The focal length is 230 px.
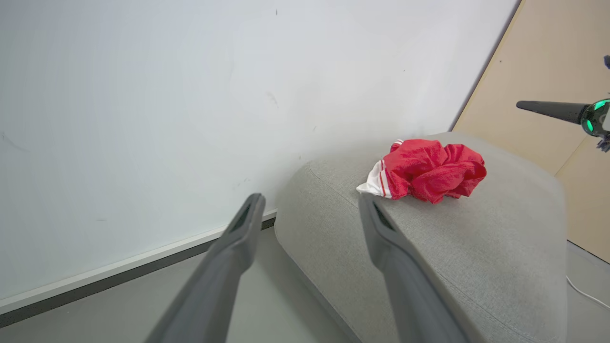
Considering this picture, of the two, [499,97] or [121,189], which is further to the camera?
[499,97]

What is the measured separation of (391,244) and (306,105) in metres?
0.590

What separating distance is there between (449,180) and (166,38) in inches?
20.41

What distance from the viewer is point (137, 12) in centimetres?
31.8

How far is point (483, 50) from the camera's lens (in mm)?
1208

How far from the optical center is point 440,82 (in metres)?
1.072

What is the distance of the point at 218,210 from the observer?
0.624 metres

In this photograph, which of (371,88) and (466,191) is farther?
(371,88)

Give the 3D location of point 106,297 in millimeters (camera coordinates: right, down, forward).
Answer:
(-445, 266, 501)

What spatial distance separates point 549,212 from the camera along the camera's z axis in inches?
21.08

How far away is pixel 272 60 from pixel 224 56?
107mm

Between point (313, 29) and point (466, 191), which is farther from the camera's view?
point (313, 29)

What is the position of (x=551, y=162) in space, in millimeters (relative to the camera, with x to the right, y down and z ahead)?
(1343, -99, 1197)

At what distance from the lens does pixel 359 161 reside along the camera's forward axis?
1.816ft

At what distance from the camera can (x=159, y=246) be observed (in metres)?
0.562

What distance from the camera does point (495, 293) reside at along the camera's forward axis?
1.068ft

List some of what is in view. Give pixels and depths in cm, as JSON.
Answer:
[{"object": "beige panel", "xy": [548, 62], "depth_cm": 111.2}, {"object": "seat", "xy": [467, 247], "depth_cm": 37.7}]

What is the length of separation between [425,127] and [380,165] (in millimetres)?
919
